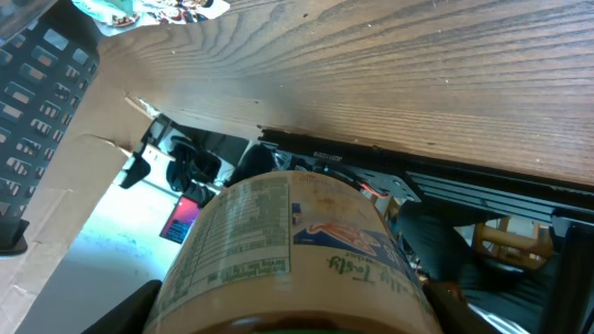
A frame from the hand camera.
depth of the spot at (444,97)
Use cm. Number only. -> 24.1
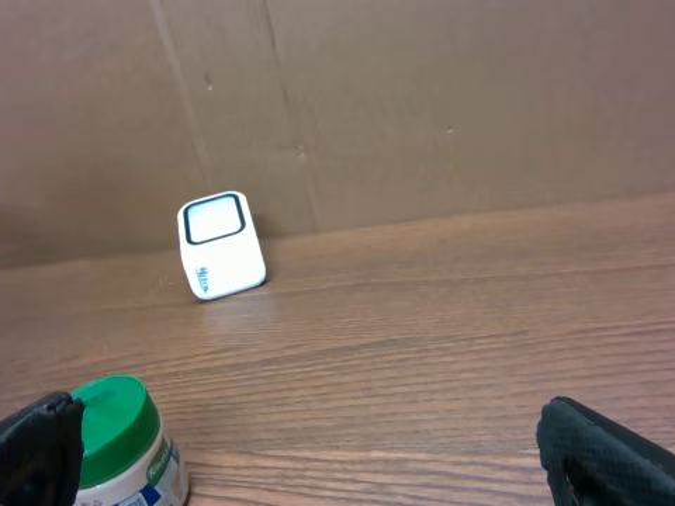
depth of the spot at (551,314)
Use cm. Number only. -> 39.6
